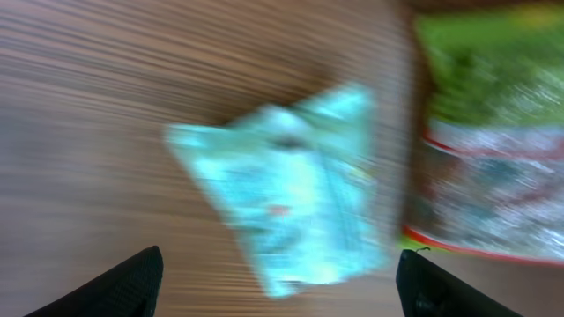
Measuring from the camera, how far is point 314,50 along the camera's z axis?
0.418 ft

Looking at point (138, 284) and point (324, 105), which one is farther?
point (324, 105)

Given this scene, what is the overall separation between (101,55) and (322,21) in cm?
9.4

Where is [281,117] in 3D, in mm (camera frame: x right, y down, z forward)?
(1, -20, 140)

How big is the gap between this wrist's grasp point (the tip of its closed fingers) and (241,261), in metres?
0.109

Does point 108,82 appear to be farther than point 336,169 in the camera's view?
No

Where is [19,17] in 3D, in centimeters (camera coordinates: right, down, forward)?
(-9.9, -5.4, 10.8)

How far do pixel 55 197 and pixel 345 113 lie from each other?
6.26 inches

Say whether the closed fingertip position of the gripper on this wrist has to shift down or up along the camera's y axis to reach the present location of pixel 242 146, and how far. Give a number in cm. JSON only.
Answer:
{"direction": "up", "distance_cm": 4.0}

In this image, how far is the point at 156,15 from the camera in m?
0.113

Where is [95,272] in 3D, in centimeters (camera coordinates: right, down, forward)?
(-11.9, 7.5, 18.3)

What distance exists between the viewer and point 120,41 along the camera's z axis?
0.381 ft

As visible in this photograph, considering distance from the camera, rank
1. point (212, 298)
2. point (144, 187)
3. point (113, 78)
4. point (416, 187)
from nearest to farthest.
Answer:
point (113, 78) → point (144, 187) → point (416, 187) → point (212, 298)

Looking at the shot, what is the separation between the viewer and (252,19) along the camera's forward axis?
118 mm

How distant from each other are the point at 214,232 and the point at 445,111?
146 mm

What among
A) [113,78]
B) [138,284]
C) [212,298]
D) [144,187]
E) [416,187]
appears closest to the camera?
[138,284]

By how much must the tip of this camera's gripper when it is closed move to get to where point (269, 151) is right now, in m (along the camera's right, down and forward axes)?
(-0.005, -0.038, 0.054)

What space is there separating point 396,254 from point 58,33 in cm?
23.3

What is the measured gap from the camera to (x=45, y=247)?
0.168 m

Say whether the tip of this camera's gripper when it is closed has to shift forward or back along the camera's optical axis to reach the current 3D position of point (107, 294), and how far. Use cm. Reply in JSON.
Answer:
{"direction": "back", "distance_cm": 2.9}

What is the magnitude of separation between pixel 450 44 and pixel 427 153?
6.1cm

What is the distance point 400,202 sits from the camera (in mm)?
182

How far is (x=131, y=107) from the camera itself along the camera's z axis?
0.131 m

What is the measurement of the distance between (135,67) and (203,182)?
0.218 feet

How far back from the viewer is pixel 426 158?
0.541 ft

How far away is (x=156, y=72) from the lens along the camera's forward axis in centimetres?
12.4

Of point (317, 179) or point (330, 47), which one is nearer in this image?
point (330, 47)
